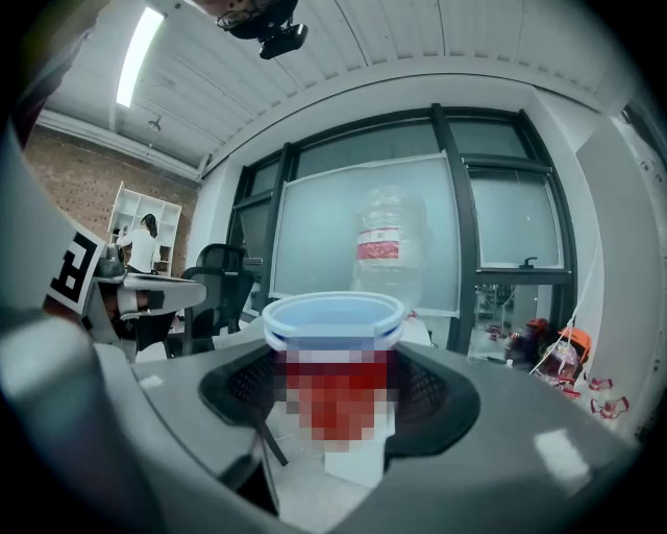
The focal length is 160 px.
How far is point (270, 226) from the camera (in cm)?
149.6
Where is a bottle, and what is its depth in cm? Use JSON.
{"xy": [392, 243], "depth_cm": 45.9}
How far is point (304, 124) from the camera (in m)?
1.36
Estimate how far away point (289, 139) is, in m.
1.55
